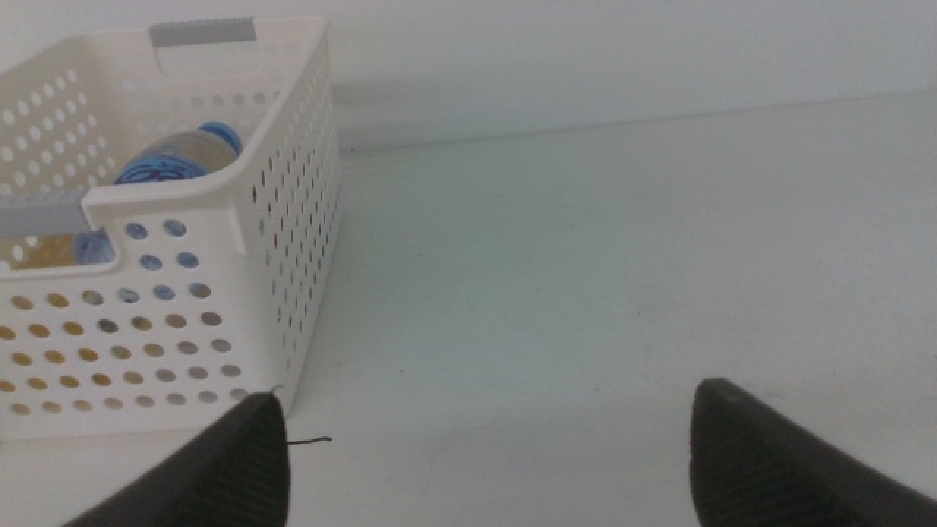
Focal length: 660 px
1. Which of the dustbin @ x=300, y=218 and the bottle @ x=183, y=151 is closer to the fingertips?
the dustbin
